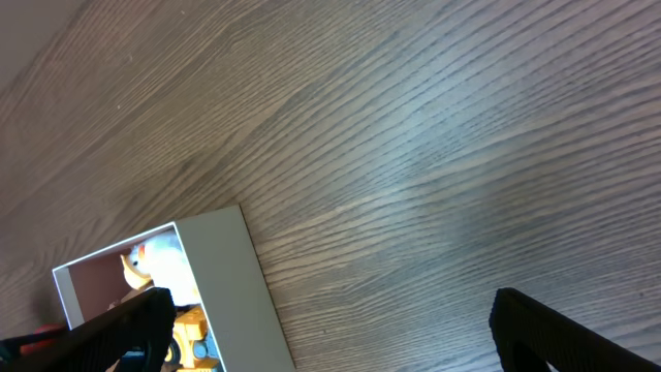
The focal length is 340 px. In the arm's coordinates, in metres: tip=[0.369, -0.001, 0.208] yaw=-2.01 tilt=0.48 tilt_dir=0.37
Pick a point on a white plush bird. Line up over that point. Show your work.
White plush bird: pixel (155, 262)
Spot straight below the gripper: (414, 200)
Error right in the image ≈ -0.244 m
Error up in the image ≈ -0.069 m
Image right, in the arm's axes = (cos(yaw), sin(yaw)) = (cos(-2.01), sin(-2.01)) = (-0.425, -0.905)
Image up, in the arm's axes = (-sin(yaw), cos(yaw)) = (0.905, -0.425)
Move = error right * image right + error up * image up = -0.244 * (-0.425, -0.905) + (-0.069) * (0.905, -0.425) = (0.041, 0.250) m
Goal = tip + move = (0.369, -0.001) + (0.041, 0.250) = (0.410, 0.249) m
Distance to move = sqrt(0.041^2 + 0.250^2) = 0.253 m
Lined up before moving (within 0.02 m)? 0.253 >= 0.02, so no
